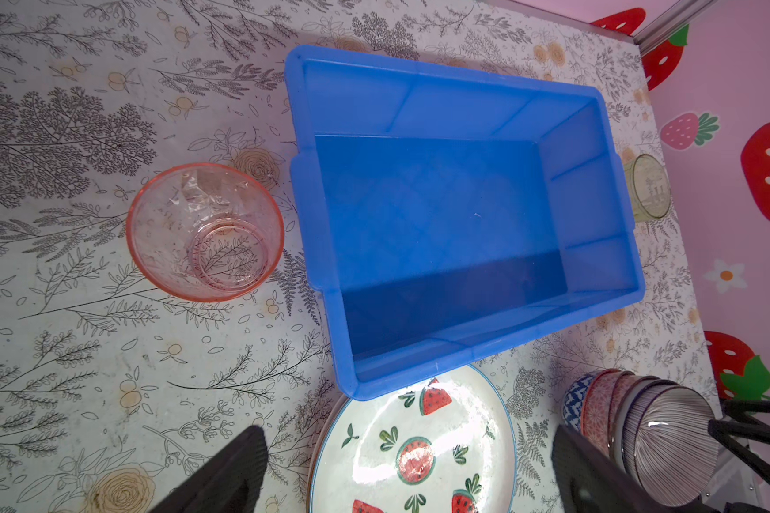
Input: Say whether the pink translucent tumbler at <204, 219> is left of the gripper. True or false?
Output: True
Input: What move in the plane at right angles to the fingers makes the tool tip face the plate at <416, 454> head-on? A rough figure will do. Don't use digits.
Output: Right one centimetre, down nineteen centimetres
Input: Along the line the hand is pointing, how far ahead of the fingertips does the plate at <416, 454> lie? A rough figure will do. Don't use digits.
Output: Twelve centimetres
